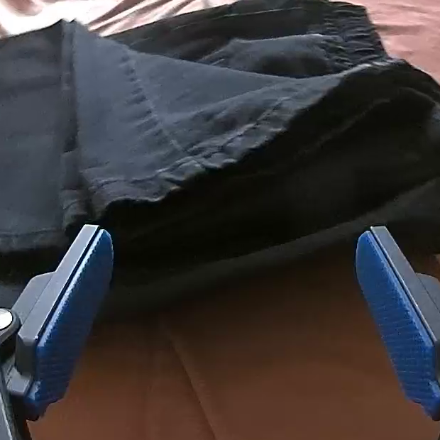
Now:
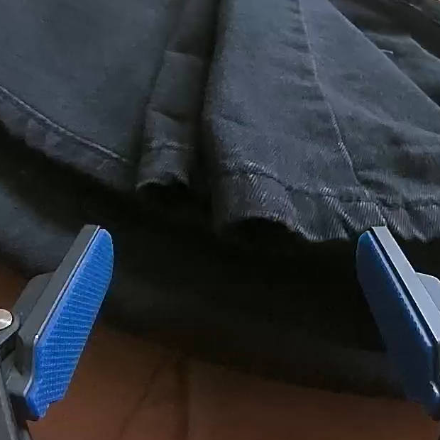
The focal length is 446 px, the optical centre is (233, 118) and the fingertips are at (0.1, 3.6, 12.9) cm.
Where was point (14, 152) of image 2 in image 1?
[0, 263]
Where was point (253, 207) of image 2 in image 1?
[107, 200]
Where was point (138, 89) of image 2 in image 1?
[54, 185]
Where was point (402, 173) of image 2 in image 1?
[219, 133]
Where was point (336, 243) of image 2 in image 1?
[172, 194]
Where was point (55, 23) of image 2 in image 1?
out of view
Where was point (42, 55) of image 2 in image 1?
out of view
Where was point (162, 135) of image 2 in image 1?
[68, 200]
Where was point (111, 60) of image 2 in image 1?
[32, 180]
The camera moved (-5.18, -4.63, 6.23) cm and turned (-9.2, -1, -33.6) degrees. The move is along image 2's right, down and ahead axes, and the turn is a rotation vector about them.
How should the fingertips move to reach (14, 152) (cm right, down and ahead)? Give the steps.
Same point in image 1: (0, 263)
Lens distortion: large, but it mostly cancels out here
Without the rotation = (0, 263) rotated by (9.2, 1, 33.6) degrees = (-8, 45)
Parallax in y = 45 - 152 = -107 px
Pixels from centre = 45 - 118 = -73 px
Depth = (focal length × move down - pixels from centre × move ahead) / parallax = (446 × (-4.63) - (-73) × 6.23) / (-107) = (-2064.98 - (-454.79)) / (-107) = -1610.19 / (-107) = 15.0 cm
Right of the camera ≈ -8.1 cm
Down from the camera ≈ 1.2 cm
Offset = (right, down, depth) - fingertips = (-8.1, 1.2, 15.0) - (0.1, 3.6, 12.9) = (-8.2, -2.4, 2.1) cm
Between the fingers? no
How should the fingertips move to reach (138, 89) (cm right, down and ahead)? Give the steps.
Same point in image 1: (54, 185)
Lens distortion: large, but it mostly cancels out here
Without the rotation = (54, 185) rotated by (9.2, 1, 33.6) degrees = (75, 9)
Parallax in y = 9 - 89 = -80 px
Pixels from centre = 9 - 118 = -109 px
Depth = (focal length × move down - pixels from centre × move ahead) / parallax = (446 × (-4.63) - (-109) × 6.23) / (-80) = (-2064.98 - (-679.07)) / (-80) = -1385.91 / (-80) = 17.3 cm
Right of the camera = (x - centre x) × depth / focal length = (138 - 233) × 17.3 / 446 = -3.7 cm
Down from the camera = (y - centre y) × depth / focal length = (89 - 118) × 17.3 / 446 = -1.1 cm
Offset = (right, down, depth) - fingertips = (-3.7, -1.1, 17.3) - (0.1, 3.6, 12.9) = (-3.8, -4.7, 4.4) cm
Between the fingers? no
